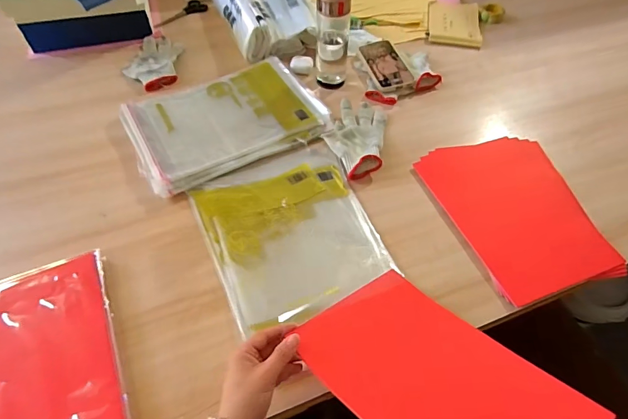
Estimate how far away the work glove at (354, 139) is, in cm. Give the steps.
Opposite edges: (349, 100), (349, 180)
True size parallel to the image plane ≈ 14.9 cm
Size in the image = 180 - 100 = 80 px
Focal length ≈ 390 px
Distance from the camera = focal length × true size / size in the image = 390 × 14.9 / 80 = 72.6 cm
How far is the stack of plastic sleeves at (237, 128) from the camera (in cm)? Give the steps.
Opposite edges: (140, 169), (318, 100)
True size parallel to the image plane ≈ 36.6 cm
Size in the image = √((318 - 140)² + (169 - 100)²) = 191 px
Distance from the camera = focal length × true size / size in the image = 390 × 36.6 / 191 = 74.7 cm
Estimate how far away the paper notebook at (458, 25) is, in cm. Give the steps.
Opposite edges: (427, 25), (480, 26)
True size parallel to the image plane ≈ 13.7 cm
Size in the image = √((480 - 427)² + (26 - 25)²) = 53 px
Distance from the camera = focal length × true size / size in the image = 390 × 13.7 / 53 = 100.8 cm
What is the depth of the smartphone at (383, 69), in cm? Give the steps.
Opposite edges: (373, 42), (400, 91)
True size parallel to the image plane ≈ 12.5 cm
Size in the image = √((400 - 373)² + (91 - 42)²) = 56 px
Distance from the camera = focal length × true size / size in the image = 390 × 12.5 / 56 = 87.1 cm
